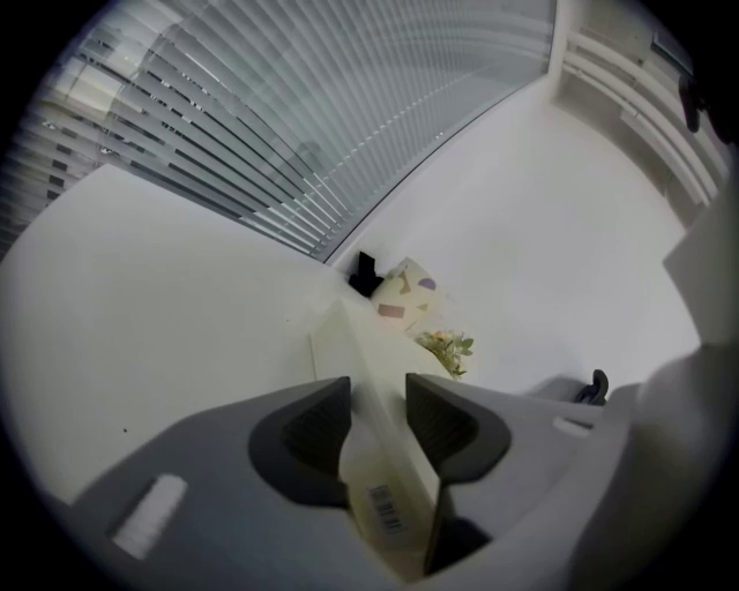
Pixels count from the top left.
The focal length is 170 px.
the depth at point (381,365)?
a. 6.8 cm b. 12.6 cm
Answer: b
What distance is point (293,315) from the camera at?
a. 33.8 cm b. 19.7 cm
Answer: b
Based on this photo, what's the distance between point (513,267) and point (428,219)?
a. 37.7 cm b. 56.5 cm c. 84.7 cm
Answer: a
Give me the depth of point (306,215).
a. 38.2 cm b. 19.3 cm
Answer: a
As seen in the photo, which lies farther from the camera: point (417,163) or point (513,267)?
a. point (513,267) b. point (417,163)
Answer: a
